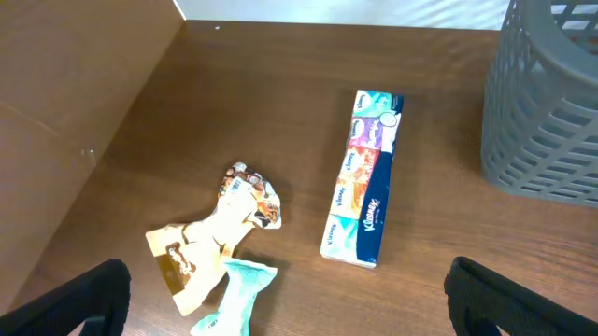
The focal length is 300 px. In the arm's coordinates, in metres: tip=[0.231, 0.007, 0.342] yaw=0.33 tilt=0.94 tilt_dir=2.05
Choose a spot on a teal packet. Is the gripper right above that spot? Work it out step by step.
Teal packet: pixel (252, 275)
Where the gripper would land: (349, 313)
Gap right in the image ≈ -0.132 m
Gap up in the image ≈ 0.047 m
Image right, in the arm's axes = (cos(yaw), sin(yaw)) = (cos(0.33), sin(0.33)) = (0.946, 0.324)
Image up, in the arm's axes = (-sin(yaw), cos(yaw)) = (-0.324, 0.946)
Move = gap right × image right + gap up × image up = -0.132 × (0.946, 0.324) + 0.047 × (-0.324, 0.946) = (-0.140, 0.002) m
New position = tip + move = (0.231, 0.007) + (-0.140, 0.002) = (0.091, 0.009) m
Distance to move = √((-0.140)² + 0.002²) = 0.140 m
Lined up (within 0.02 m)? 0.140 ≥ 0.02, so no
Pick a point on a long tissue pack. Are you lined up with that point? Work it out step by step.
Long tissue pack: pixel (351, 239)
Where the gripper would land: (349, 313)
Gap right in the image ≈ 0.010 m
Gap up in the image ≈ 0.085 m
Image right, in the arm's axes = (cos(yaw), sin(yaw)) = (cos(0.33), sin(0.33)) = (0.946, 0.324)
Image up, in the arm's axes = (-sin(yaw), cos(yaw)) = (-0.324, 0.946)
Move = gap right × image right + gap up × image up = 0.010 × (0.946, 0.324) + 0.085 × (-0.324, 0.946) = (-0.018, 0.084) m
New position = tip + move = (0.231, 0.007) + (-0.018, 0.084) = (0.213, 0.091) m
Distance to move = √((-0.018)² + 0.084²) = 0.086 m
Lined up (within 0.02 m)? 0.086 ≥ 0.02, so no
